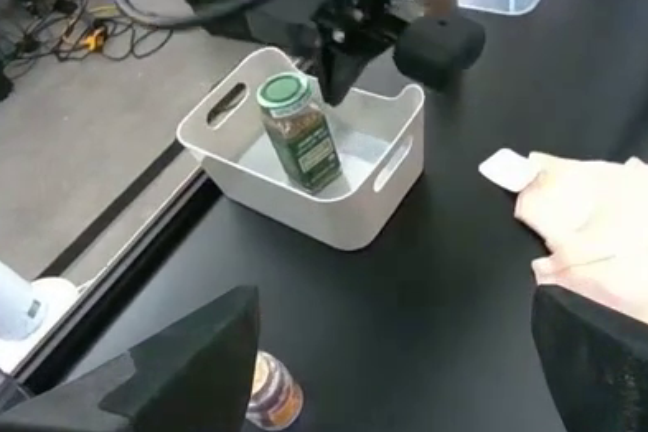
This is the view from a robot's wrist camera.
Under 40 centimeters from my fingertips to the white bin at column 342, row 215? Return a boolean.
True
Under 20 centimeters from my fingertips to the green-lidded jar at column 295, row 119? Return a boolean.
False
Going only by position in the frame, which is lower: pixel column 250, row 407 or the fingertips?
Pixel column 250, row 407
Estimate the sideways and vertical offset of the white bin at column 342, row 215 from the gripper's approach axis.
Left: 1.7 centimeters; down: 8.7 centimeters
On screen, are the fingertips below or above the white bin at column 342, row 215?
Below
